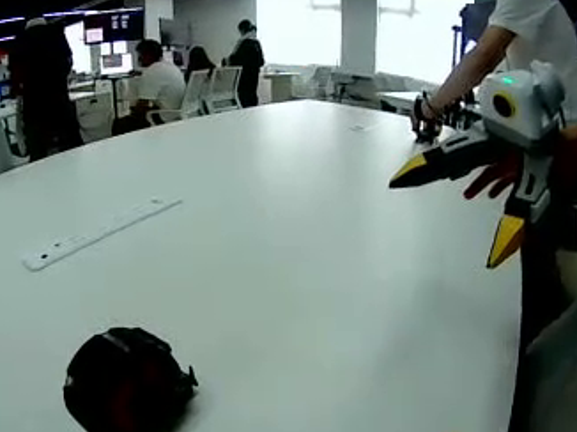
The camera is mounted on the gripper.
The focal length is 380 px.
* **pixel (144, 101) distance from viewpoint (centimetres):** 316
* **estimated depth of pixel (445, 46) (centimetres):** 488
* **pixel (446, 16) depth from viewpoint (centimetres):** 470
* **deeper object, pixel (199, 401) vs pixel (301, 177):** pixel (301, 177)
